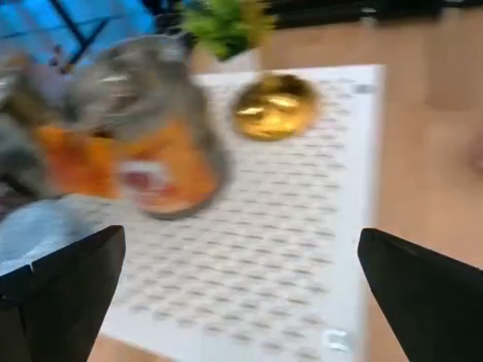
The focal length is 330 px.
Input: What is the two-direction offset between the gripper axis and the gold holder @ x=276, y=103? A rough figure will do. Write numbers in words.
Output: right four centimetres / up three centimetres
Input: Would you need to slide right to line up with the silvery cup @ x=146, y=131?
Output: no
Input: Along the approach vector, what's the offset from the TCP to the silvery cup @ x=146, y=131? A rough figure will do. Write numbers in words.
Output: six centimetres
